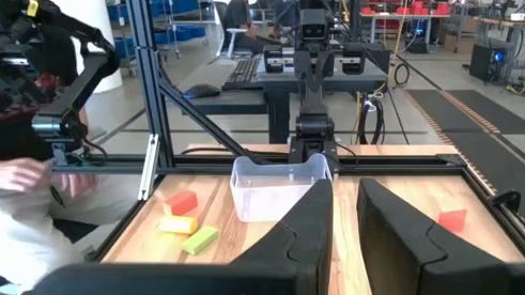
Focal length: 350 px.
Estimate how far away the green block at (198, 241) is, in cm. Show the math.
Actual span ≈ 6.2 cm
Edges: (186, 251), (215, 228)
Span in the image = √((215 − 186)² + (251 − 228)²) = 37 px
Depth = focal length × actual span / span in the image = 350 × 6.2 / 37 = 58.6 cm
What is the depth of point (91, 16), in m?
3.467
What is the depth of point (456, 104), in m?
3.904
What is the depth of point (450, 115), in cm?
357.7
